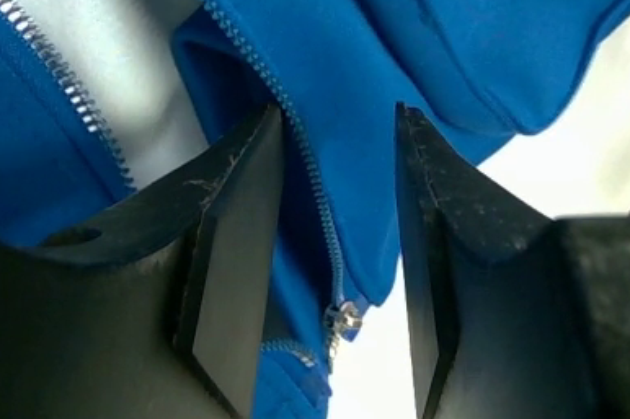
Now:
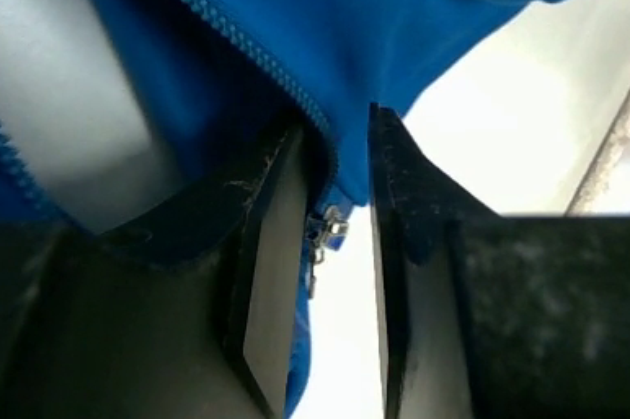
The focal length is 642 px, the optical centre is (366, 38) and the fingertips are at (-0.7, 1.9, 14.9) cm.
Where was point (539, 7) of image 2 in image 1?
[521, 138]
